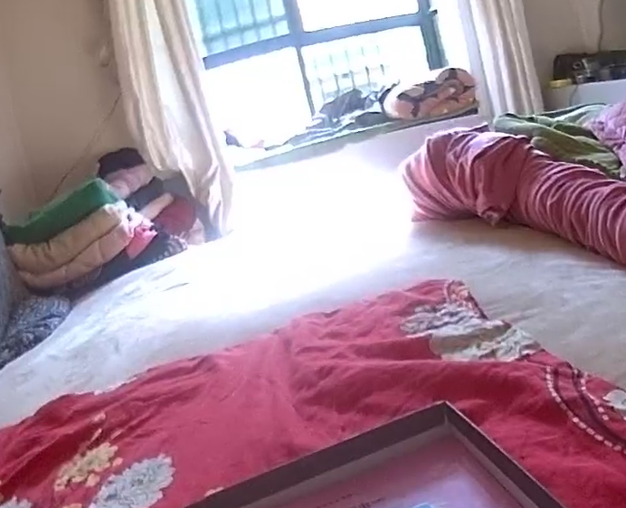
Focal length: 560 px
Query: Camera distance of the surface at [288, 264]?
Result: 121.4 cm
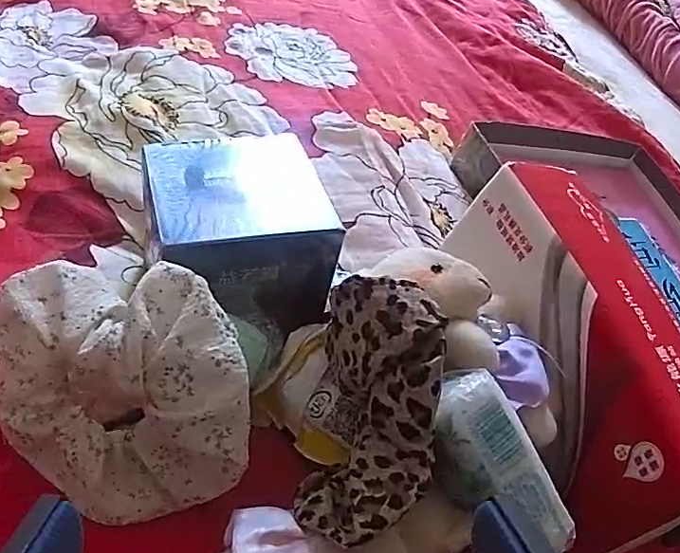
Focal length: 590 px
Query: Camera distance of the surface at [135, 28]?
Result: 41.7 cm
